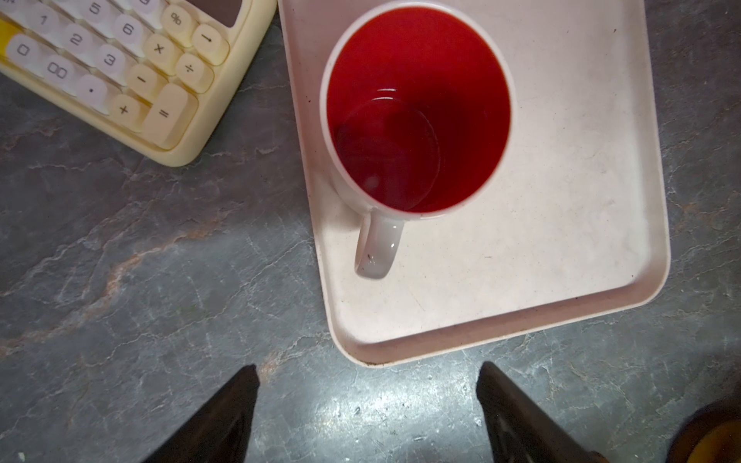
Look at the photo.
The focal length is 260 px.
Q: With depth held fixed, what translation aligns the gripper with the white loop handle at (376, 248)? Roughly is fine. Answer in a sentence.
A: To aim the arm at the white loop handle at (376, 248), jog it 1 cm right and 3 cm up.
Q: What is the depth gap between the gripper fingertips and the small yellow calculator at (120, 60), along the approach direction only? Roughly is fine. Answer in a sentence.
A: The forward distance from the fingertips along the gripper's axis to the small yellow calculator at (120, 60) is 11 cm.
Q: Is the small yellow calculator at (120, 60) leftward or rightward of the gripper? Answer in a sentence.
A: Measured against the claw, the small yellow calculator at (120, 60) lies left.
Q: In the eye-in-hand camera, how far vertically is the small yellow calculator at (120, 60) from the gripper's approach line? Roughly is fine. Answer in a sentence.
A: In the wrist camera image, the vertical offset of the small yellow calculator at (120, 60) from the gripper's pointing line is 10 cm up.
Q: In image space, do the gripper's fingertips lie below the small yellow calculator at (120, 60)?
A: Yes.
